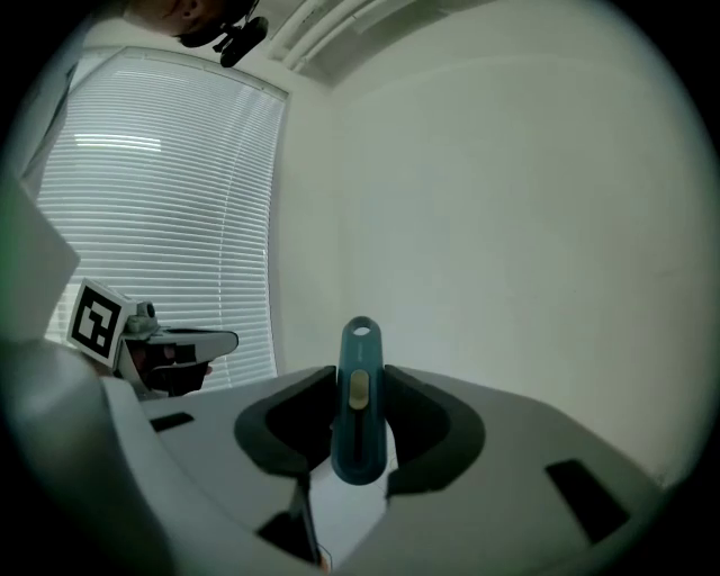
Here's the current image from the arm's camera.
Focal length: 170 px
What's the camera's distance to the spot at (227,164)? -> 443 mm
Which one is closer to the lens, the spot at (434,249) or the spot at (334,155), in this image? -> The spot at (434,249)
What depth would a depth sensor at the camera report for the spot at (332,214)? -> 736 mm
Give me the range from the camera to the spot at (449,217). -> 414 mm
